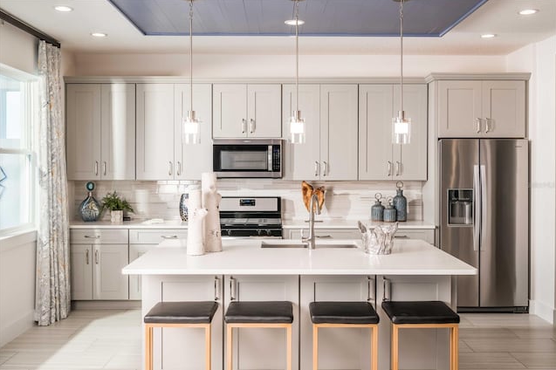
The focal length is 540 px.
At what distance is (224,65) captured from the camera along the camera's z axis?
571 cm

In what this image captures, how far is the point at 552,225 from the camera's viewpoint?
190 inches

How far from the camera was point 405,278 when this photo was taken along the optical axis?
133 inches

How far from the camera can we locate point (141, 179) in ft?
17.9

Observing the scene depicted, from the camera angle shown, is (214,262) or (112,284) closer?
(214,262)

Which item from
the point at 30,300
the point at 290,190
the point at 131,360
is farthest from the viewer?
the point at 290,190

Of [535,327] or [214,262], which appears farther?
[535,327]

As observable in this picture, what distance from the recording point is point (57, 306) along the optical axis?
4846 mm

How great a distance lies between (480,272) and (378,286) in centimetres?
218

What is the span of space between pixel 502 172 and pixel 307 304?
2754mm

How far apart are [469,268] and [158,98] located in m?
3.56

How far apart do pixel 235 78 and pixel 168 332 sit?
111 inches

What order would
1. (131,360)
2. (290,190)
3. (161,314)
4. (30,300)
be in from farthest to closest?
1. (290,190)
2. (30,300)
3. (131,360)
4. (161,314)

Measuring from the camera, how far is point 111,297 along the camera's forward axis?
5.26m

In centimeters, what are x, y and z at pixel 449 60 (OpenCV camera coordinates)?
(181, -131, 569)

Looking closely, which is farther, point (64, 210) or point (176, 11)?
point (64, 210)

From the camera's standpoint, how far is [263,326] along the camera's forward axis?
2996mm

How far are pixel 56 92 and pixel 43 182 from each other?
2.77 ft

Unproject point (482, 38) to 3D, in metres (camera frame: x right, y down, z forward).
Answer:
(1.87, -1.34, 4.94)

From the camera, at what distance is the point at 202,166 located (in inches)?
215

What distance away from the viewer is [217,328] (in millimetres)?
3388

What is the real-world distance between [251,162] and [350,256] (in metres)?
2.17

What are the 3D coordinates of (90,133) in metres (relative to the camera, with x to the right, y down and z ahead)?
(-1.89, -0.51, 5.44)
